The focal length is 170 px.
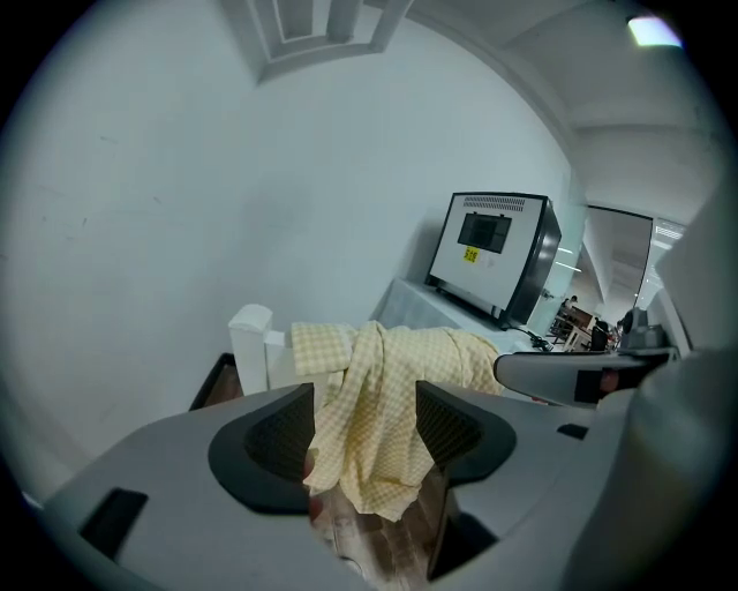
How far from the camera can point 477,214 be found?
0.587 metres

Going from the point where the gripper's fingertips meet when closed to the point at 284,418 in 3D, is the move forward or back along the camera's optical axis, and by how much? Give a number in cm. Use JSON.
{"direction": "back", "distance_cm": 4.9}

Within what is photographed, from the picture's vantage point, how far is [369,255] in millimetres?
865

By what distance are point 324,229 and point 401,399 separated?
79.5 cm

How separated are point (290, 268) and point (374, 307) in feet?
1.616

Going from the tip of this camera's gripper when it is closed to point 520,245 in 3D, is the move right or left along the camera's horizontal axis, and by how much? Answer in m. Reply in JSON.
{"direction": "right", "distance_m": 0.488}

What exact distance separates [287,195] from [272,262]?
1.048 feet

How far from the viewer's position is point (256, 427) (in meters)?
0.046

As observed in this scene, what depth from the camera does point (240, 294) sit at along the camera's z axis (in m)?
0.778

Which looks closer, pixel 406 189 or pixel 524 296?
pixel 524 296

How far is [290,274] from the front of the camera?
2.650ft

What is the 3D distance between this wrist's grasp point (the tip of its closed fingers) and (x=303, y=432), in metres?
0.058

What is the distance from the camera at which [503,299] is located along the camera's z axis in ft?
1.629

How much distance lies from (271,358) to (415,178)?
0.965 m

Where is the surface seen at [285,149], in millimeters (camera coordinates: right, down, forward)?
(-368, -655, 589)

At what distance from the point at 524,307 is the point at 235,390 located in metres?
1.472

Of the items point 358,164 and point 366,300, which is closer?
point 358,164

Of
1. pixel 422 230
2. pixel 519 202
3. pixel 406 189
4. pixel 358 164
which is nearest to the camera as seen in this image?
pixel 519 202

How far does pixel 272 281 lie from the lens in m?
0.799

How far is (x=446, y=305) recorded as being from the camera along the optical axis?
0.657 metres

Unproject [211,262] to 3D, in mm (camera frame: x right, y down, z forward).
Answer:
(-770, -169, 675)

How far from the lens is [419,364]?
0.436 feet

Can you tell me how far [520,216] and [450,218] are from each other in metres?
0.312

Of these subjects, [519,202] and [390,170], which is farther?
[390,170]

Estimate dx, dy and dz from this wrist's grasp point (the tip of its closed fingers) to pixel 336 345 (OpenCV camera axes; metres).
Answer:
(-0.031, -0.019, 0.010)

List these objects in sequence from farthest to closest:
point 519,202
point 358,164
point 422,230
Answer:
1. point 422,230
2. point 358,164
3. point 519,202

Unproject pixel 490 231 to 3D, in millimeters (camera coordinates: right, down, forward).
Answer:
(451, -243, 543)
